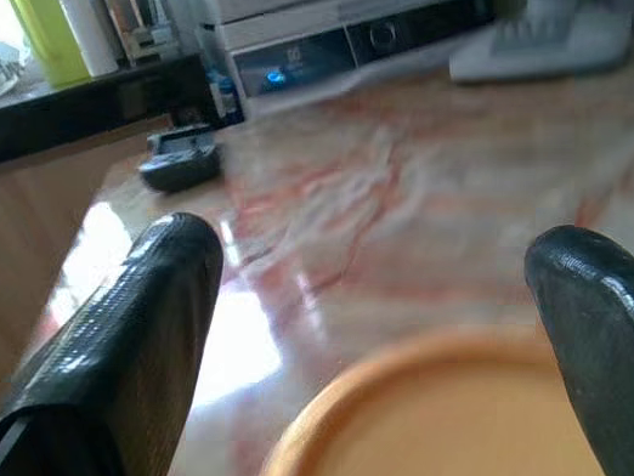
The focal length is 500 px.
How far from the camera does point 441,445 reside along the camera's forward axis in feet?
0.529

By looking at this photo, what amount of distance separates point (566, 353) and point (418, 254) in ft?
0.834

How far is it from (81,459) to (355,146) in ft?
1.733

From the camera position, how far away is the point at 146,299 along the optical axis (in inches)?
2.89

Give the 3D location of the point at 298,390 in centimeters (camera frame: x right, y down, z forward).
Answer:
(-0.9, 7.8, 25.5)

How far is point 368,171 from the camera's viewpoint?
1.610 feet

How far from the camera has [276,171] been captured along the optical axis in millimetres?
562

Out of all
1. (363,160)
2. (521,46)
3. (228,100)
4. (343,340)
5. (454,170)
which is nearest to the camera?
(343,340)

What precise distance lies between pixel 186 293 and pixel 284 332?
0.223m

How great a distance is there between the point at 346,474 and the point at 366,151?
1.391 ft

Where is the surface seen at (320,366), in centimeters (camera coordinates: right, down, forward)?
(0.2, 6.8, 26.6)

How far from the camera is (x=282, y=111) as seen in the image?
805mm

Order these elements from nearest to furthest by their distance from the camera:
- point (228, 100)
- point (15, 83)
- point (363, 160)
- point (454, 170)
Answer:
point (454, 170) < point (363, 160) < point (228, 100) < point (15, 83)

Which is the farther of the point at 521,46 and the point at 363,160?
the point at 521,46

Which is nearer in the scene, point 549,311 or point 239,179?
point 549,311

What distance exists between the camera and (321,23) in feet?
2.873

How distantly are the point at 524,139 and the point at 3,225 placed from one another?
99.7 cm

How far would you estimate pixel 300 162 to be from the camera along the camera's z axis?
570 mm

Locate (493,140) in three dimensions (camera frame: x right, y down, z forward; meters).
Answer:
(0.176, -0.098, 0.480)

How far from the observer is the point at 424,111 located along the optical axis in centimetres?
62.2

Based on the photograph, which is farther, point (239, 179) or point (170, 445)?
point (239, 179)

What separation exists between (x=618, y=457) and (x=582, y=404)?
1.1 cm

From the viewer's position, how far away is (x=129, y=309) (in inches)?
2.77
